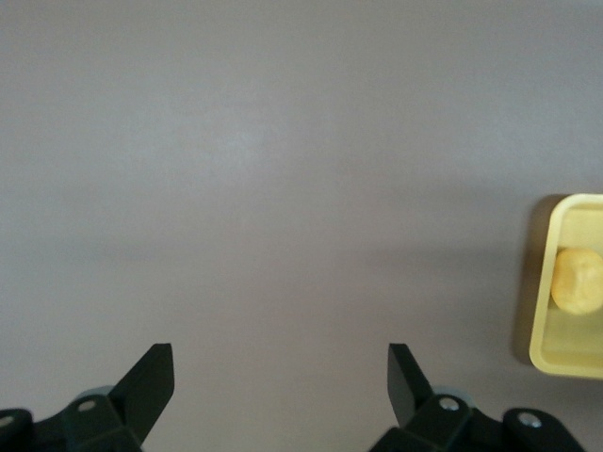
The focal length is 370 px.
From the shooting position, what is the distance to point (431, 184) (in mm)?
521

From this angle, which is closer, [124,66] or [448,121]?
[448,121]

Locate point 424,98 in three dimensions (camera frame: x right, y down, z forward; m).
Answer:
(0.167, -0.183, 0.505)

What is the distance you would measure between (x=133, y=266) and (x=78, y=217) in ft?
0.399

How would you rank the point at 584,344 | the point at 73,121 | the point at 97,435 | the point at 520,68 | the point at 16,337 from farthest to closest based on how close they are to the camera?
1. the point at 16,337
2. the point at 73,121
3. the point at 584,344
4. the point at 520,68
5. the point at 97,435

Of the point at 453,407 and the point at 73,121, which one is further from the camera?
the point at 73,121

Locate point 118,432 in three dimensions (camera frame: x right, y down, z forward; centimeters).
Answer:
(-4.5, 4.9, 8.6)

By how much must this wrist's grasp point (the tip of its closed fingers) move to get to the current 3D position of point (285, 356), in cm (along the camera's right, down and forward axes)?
(-1.9, 14.2, 42.4)

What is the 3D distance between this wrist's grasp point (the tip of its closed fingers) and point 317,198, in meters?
0.397

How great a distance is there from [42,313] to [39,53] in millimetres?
431

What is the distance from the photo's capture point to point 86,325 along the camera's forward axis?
0.629m

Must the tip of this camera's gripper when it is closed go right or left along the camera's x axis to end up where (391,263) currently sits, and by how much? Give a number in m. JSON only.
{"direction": "right", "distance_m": 0.140}

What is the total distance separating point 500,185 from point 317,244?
0.273 meters

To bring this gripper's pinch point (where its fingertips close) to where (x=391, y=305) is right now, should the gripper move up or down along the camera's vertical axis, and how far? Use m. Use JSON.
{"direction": "down", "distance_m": 0.053}

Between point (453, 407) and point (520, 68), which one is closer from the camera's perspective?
point (453, 407)

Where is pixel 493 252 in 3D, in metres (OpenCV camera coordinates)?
(0.273, 0.033, 0.525)

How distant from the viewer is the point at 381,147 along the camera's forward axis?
0.523 meters

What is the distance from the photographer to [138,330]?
0.617 m

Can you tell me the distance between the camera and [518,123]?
495mm

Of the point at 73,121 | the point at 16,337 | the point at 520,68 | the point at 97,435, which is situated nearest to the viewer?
the point at 97,435

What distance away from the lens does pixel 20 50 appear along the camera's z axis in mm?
566

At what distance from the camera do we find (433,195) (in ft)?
1.716

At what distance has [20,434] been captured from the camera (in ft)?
0.311

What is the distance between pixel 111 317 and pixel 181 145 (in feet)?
1.048

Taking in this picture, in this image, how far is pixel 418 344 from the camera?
0.559 meters

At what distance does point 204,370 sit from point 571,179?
24.66 inches

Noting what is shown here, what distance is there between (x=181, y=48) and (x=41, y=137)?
27.4 cm
